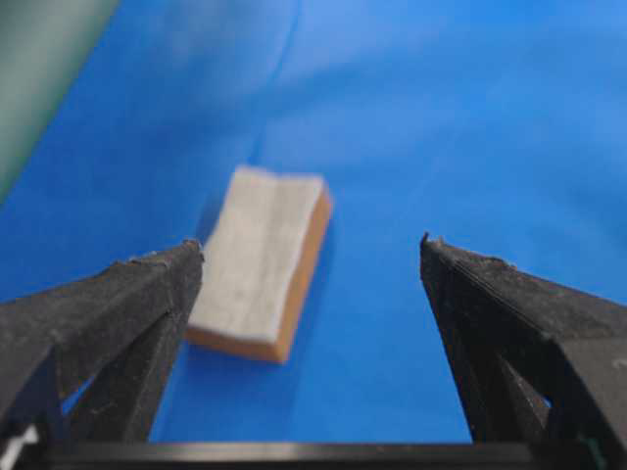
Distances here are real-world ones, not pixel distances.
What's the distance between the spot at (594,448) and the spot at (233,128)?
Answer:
0.346 meters or so.
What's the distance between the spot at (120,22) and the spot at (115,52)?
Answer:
0.039 meters or so.
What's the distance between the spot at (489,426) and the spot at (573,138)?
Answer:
0.284 meters or so.
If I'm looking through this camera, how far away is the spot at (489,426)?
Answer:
0.123 meters from the camera.
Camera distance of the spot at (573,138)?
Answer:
Close to 0.363 meters.
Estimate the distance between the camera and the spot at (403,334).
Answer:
Close to 0.307 meters.
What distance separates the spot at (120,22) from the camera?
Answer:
0.491 meters or so.
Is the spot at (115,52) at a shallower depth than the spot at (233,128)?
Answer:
No
